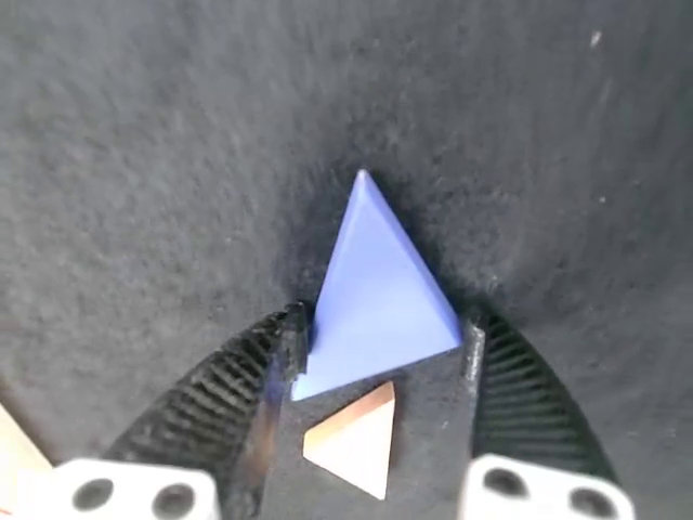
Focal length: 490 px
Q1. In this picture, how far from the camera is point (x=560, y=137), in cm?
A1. 9.1 cm

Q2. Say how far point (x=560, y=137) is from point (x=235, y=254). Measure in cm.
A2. 7.0 cm

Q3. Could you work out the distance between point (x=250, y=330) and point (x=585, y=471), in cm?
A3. 6.8 cm

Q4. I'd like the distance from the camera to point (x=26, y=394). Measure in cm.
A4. 14.6 cm

